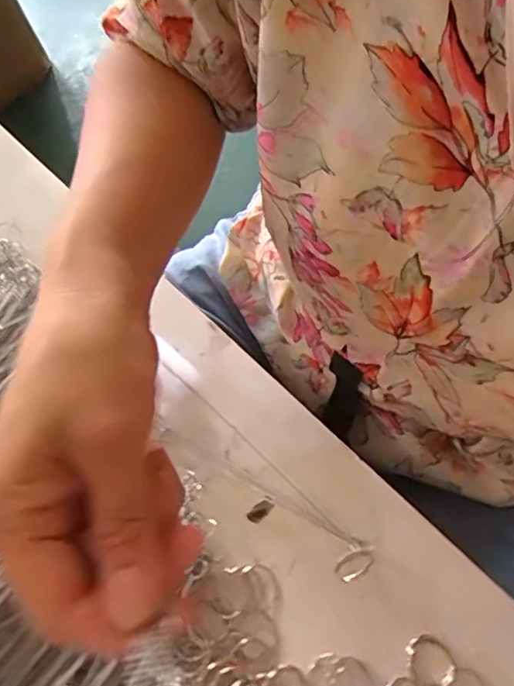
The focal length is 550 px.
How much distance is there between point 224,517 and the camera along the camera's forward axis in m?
0.350

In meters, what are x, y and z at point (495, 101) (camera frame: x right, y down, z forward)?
(0.078, -0.079, 0.169)

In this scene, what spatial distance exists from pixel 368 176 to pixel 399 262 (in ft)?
0.135

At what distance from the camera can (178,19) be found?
0.269 m

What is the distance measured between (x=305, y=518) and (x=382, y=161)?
228 mm

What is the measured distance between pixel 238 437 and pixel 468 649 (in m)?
0.179

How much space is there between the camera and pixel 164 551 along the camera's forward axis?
0.182m

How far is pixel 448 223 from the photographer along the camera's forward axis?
21.1 cm

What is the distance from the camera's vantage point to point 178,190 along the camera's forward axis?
29.2cm

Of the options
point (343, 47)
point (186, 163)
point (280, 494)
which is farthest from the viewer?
point (280, 494)

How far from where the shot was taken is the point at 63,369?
0.180 meters

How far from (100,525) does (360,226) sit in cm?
15.3

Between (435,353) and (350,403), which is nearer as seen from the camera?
(435,353)

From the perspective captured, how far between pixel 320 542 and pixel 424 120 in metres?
0.253

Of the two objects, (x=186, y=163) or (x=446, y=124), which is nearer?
(x=446, y=124)

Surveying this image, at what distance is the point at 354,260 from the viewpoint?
9.68 inches

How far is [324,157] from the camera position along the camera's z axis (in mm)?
228

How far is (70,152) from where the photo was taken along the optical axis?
138.5 centimetres

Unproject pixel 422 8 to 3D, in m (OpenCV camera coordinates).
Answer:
(0.054, -0.109, 0.167)

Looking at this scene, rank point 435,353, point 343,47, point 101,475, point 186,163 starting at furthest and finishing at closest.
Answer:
point 186,163 > point 435,353 > point 343,47 > point 101,475

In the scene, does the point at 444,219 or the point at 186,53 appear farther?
the point at 186,53

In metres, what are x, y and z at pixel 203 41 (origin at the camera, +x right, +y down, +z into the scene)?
(-0.028, -0.154, 0.270)
